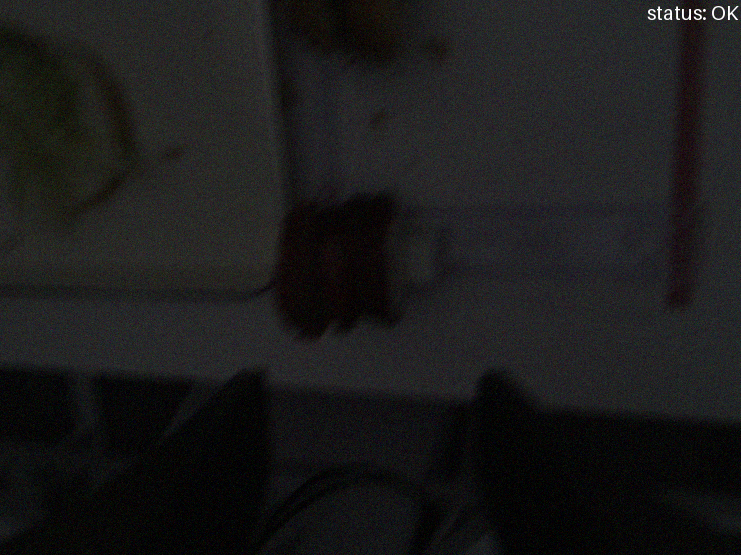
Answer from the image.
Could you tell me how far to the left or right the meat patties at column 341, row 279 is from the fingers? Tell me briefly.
1.3 cm left or so.

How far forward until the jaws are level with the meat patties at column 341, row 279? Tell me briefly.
Approx. 12.1 cm.

